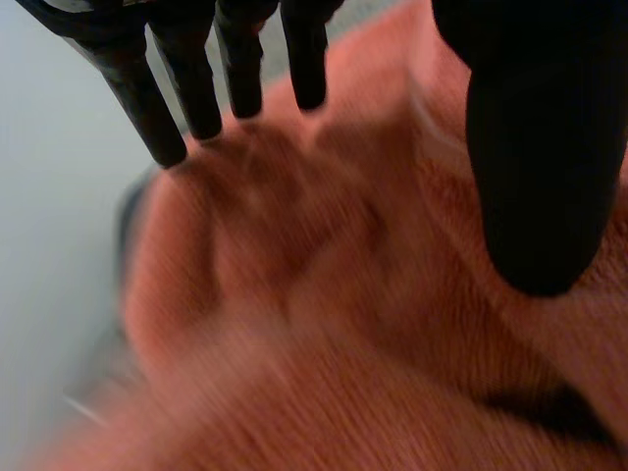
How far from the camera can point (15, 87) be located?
435 millimetres

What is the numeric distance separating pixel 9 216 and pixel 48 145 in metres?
0.098

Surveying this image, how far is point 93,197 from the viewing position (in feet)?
1.571

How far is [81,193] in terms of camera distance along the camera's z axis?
475 millimetres

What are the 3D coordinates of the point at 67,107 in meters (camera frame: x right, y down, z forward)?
(-0.289, -0.153, 0.445)

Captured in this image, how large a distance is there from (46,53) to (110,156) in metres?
0.127

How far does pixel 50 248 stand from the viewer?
48.1 cm

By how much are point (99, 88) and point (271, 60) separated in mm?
209

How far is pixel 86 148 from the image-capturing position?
46.4 cm

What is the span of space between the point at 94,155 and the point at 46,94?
0.080 m

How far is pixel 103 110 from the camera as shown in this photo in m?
0.459

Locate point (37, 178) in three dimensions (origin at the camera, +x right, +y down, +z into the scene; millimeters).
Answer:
(-335, -73, 461)

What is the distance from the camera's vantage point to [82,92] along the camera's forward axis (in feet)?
1.466

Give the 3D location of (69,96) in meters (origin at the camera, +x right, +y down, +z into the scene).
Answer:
(-0.286, -0.165, 0.443)

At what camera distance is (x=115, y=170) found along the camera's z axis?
0.475 m

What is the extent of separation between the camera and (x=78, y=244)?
1.603 ft
